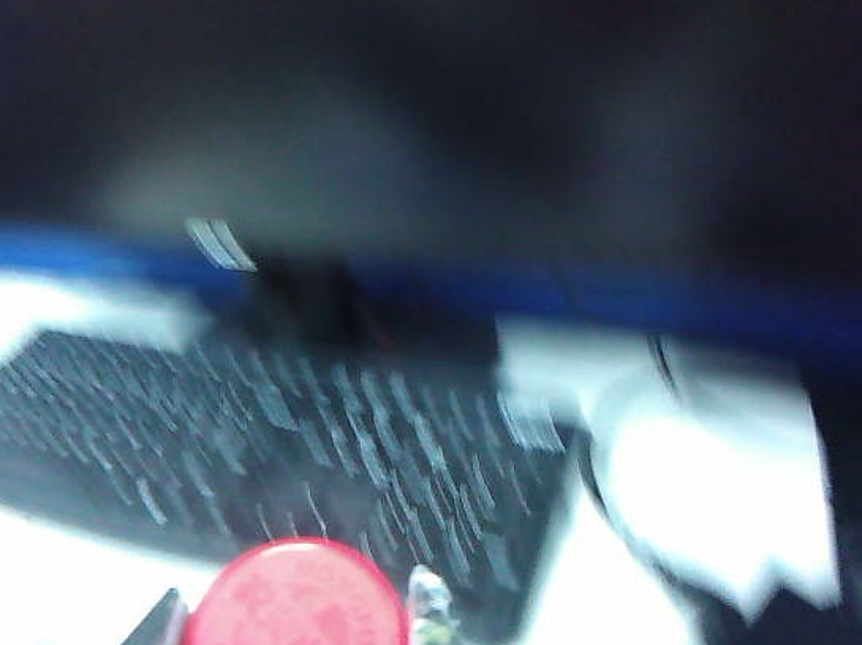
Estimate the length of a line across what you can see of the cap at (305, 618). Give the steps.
Physical size ≈ 2.7 cm
Endpoints: (190, 618), (405, 618)
Size in the image = 405 − 190 = 215 px
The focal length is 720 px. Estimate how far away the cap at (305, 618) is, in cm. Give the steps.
Distance from the camera = focal length × physical size ÷ size in the image = 720 × 2.7 ÷ 215 = 9.0 cm
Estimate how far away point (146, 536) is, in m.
0.397
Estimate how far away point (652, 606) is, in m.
0.331
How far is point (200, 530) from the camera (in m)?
0.390
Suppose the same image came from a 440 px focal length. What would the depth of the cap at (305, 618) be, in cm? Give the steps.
Distance from the camera = focal length × physical size ÷ size in the image = 440 × 2.7 ÷ 215 = 5.5 cm
